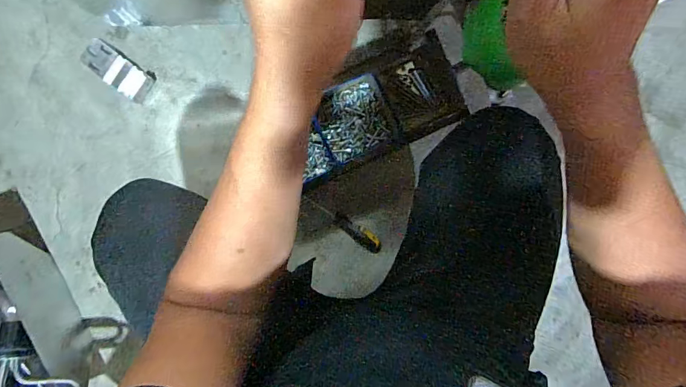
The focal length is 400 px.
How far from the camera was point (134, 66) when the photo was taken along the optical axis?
2.535 ft

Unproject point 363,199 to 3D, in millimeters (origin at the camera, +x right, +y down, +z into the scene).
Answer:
(42, 11, 803)

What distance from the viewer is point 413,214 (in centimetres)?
59.2

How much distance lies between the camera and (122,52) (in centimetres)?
76.9

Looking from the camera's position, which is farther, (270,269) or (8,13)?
(8,13)

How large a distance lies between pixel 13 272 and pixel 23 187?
0.585 ft

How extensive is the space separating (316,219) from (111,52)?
50.6 centimetres

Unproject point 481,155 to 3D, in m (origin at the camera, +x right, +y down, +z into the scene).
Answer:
(0.189, -0.052, 0.550)

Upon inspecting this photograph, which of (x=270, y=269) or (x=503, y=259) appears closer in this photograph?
(x=270, y=269)

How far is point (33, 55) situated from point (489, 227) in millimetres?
895

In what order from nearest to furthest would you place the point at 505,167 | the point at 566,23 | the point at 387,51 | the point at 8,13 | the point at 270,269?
the point at 566,23, the point at 270,269, the point at 505,167, the point at 387,51, the point at 8,13

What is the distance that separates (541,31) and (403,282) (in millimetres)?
441

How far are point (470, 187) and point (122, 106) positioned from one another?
0.67 meters

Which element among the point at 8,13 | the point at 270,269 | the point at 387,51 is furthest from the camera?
the point at 8,13

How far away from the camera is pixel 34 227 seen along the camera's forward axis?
31.49 inches

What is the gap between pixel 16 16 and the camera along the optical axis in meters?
0.77

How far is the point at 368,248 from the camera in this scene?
2.697 ft

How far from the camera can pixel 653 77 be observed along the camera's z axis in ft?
2.78

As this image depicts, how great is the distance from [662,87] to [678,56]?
67 millimetres

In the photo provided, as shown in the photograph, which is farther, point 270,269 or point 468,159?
point 468,159

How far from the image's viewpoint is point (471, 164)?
1.831ft

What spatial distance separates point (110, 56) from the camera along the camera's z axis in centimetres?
77.0

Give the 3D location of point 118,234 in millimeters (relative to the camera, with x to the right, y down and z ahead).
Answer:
(-281, 52, 502)
